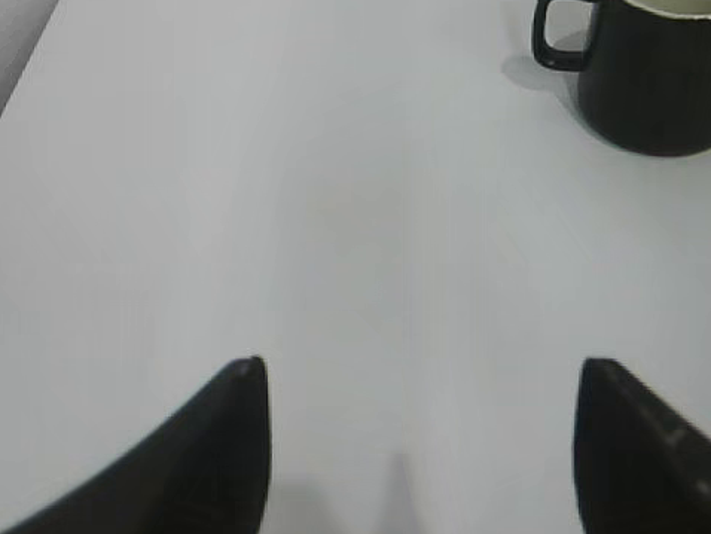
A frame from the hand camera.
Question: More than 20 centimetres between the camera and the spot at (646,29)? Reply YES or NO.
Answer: YES

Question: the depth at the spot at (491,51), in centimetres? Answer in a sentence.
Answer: Looking through the camera, the spot at (491,51) is about 45.0 centimetres away.

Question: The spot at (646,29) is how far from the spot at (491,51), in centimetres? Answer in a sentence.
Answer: The vector from the spot at (491,51) to the spot at (646,29) has a length of 13.1 centimetres.

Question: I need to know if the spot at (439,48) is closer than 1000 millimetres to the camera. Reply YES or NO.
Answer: YES

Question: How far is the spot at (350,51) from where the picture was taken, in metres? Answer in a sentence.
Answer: The spot at (350,51) appears at a camera distance of 0.467 metres.

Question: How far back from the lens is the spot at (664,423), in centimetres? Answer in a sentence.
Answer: The spot at (664,423) appears at a camera distance of 9.4 centimetres.

